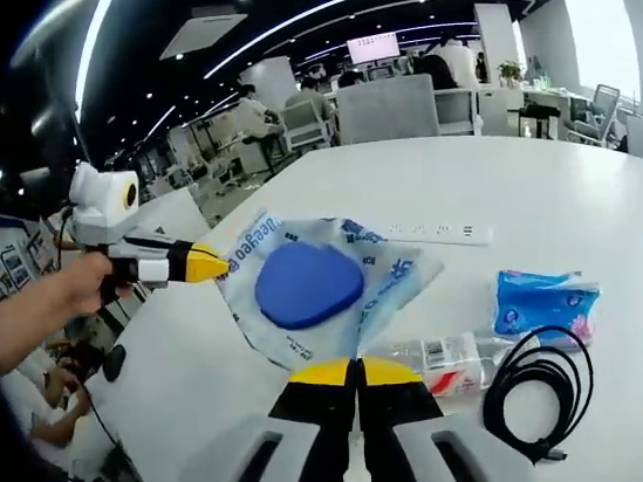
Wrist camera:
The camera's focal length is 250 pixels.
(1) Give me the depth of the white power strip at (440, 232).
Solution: 38.6 cm.
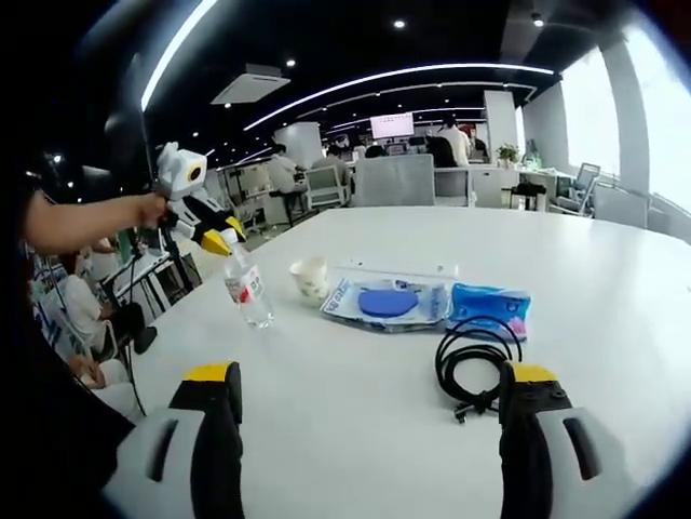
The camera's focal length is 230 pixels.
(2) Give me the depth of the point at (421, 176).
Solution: 113.7 cm.
